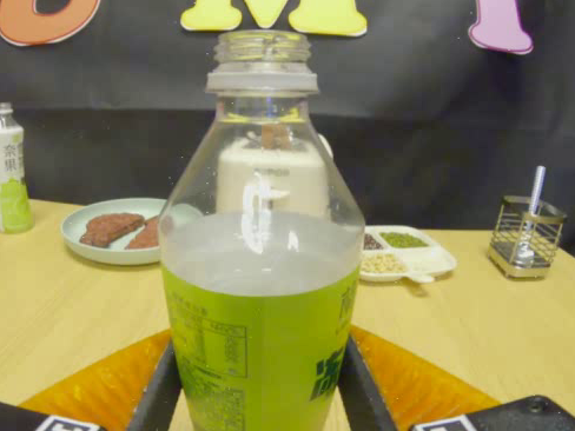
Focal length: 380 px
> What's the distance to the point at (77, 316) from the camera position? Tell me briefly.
Somewhere near 307 millimetres.
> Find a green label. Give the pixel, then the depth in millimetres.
(259, 306), 98 millimetres
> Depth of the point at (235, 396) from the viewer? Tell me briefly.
The camera is 110 millimetres from the point at (235, 396).
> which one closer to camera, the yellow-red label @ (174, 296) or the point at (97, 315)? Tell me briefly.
This image doesn't seem to have a yellow-red label in it.
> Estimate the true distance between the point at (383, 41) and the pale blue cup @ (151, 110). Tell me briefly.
I don't see the pale blue cup anywhere in the frame.
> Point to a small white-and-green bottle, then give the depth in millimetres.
(8, 171), 435 millimetres
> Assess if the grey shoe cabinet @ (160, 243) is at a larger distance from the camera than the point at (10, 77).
I'd need a view that shows the grey shoe cabinet, and this one doesn't.
